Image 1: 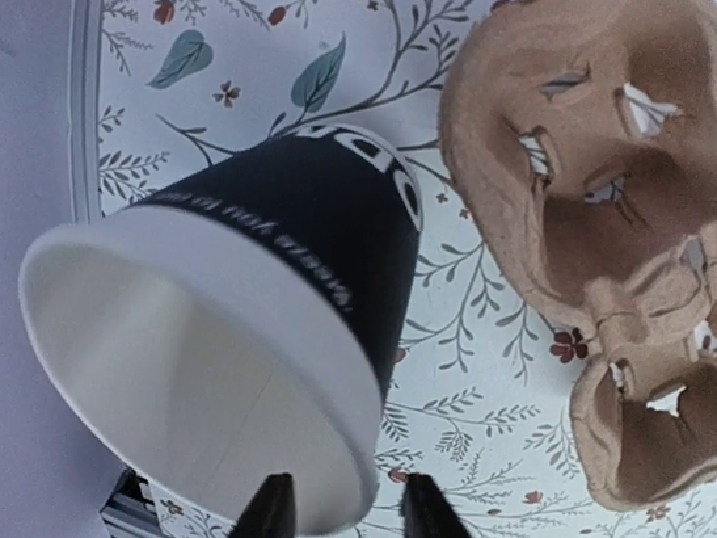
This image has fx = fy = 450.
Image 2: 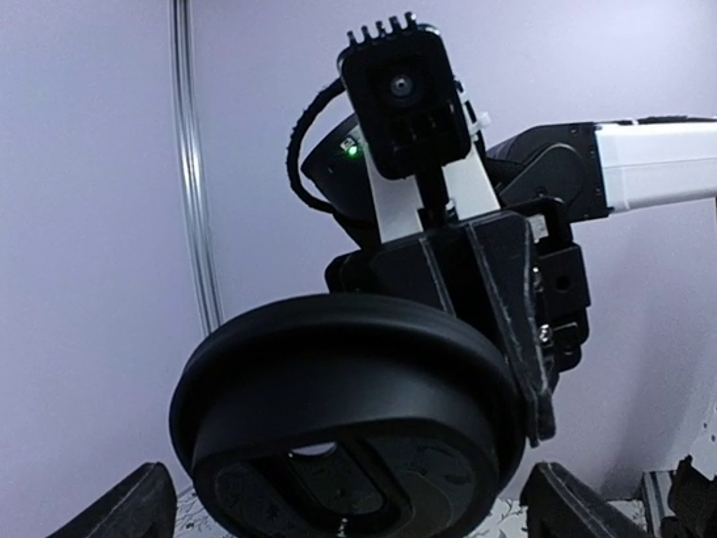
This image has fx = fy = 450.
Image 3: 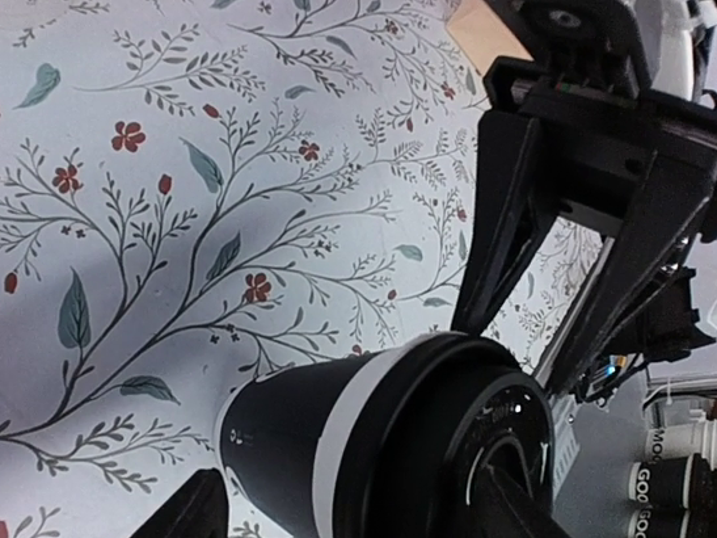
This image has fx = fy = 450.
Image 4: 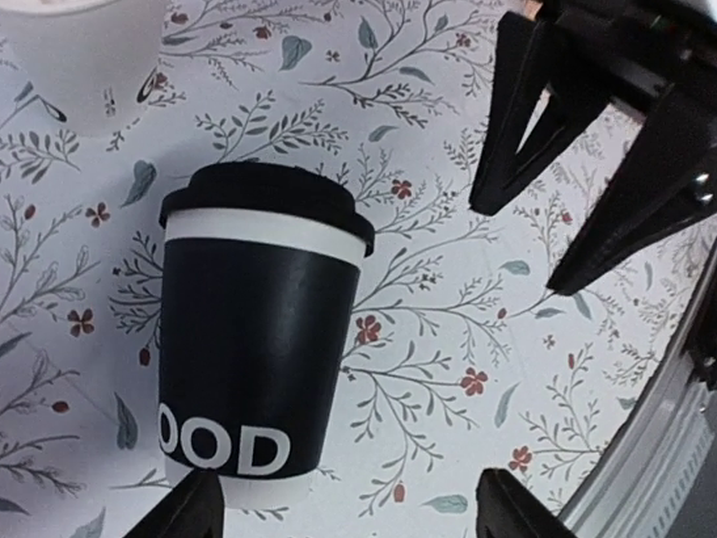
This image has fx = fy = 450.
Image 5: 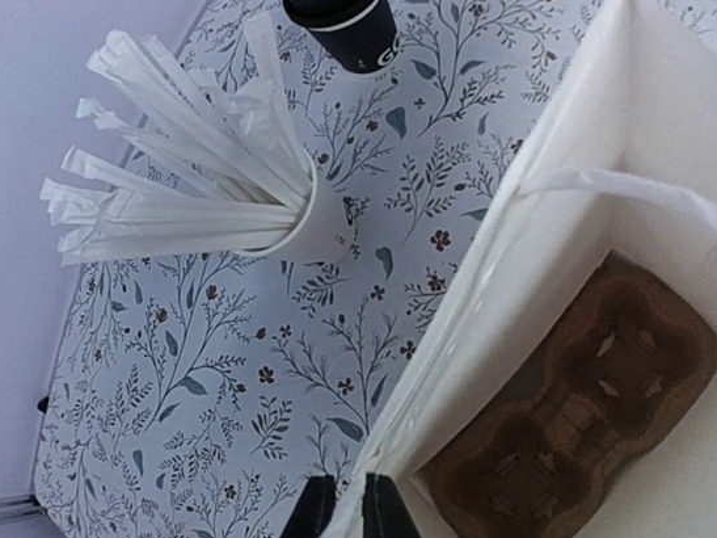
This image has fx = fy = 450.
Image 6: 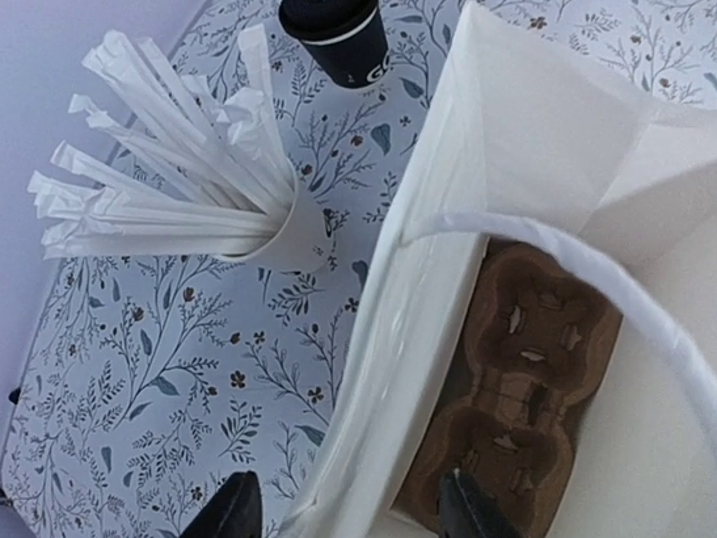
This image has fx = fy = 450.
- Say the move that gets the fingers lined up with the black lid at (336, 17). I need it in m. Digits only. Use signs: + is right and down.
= (-0.012, -0.129)
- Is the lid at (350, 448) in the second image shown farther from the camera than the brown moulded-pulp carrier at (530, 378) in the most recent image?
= No.
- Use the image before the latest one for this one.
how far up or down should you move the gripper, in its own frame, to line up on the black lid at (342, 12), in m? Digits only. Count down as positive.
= -0.132
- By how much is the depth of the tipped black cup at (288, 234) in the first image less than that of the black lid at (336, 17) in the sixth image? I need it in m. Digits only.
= 0.230
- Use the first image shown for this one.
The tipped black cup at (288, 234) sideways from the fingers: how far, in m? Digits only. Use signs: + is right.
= -0.012
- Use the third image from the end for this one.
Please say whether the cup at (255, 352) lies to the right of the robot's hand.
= No.
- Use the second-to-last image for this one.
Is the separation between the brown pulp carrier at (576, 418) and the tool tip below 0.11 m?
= No.
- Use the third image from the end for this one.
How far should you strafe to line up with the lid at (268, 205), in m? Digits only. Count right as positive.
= -0.026
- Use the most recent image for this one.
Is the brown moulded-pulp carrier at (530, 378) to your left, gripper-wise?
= No.
